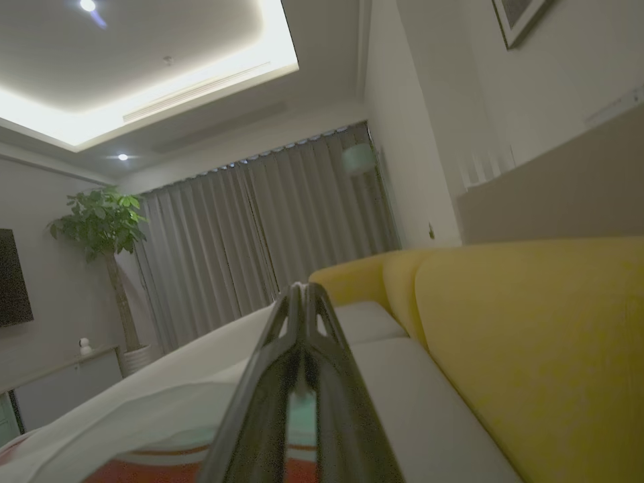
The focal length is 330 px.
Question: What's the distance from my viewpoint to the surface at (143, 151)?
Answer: 3.51 m

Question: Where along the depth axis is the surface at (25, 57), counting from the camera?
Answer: 2.10 m

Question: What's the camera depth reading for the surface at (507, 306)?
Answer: 0.58 m

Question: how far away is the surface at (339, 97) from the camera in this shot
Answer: 3.54 m

